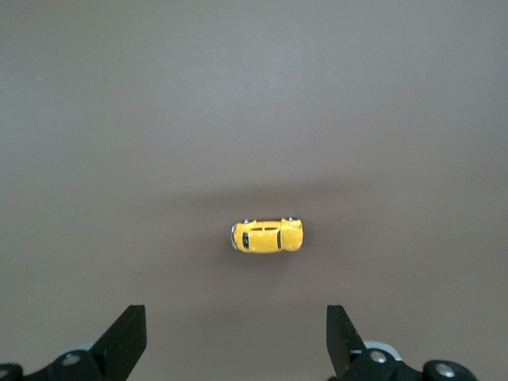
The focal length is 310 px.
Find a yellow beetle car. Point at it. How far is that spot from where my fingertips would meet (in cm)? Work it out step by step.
Where the fingertips would meet: at (237, 310), depth: about 16.4 cm
Yellow beetle car: at (267, 235), depth: about 45.1 cm
Ahead = object depth - fingertip depth = 45.1 - 16.4 = 28.7 cm
Right of the fingertips: about 2.7 cm
Down from the fingertips: about -0.2 cm
Straight-line distance = sqrt(ahead^2 + right^2 + down^2) = sqrt(28.7^2 + 2.7^2 + (-0.2)^2) = 28.8 cm
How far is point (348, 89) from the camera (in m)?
0.43
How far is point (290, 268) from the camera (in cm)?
49.8
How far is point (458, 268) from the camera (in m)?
0.49
